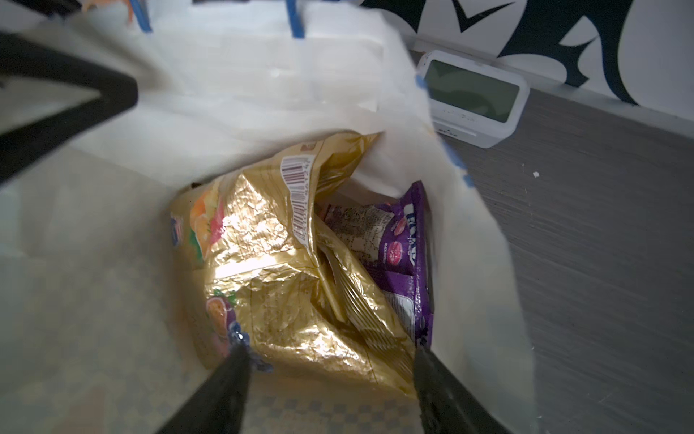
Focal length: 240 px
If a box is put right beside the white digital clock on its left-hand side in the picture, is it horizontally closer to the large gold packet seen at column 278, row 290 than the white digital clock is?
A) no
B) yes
B
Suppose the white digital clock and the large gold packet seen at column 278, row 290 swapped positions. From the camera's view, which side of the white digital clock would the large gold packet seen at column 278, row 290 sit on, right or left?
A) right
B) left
A
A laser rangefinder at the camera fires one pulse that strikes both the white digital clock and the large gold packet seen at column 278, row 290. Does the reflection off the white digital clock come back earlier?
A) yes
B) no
B
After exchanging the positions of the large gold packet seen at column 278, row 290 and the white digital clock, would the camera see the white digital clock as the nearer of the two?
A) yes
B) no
A
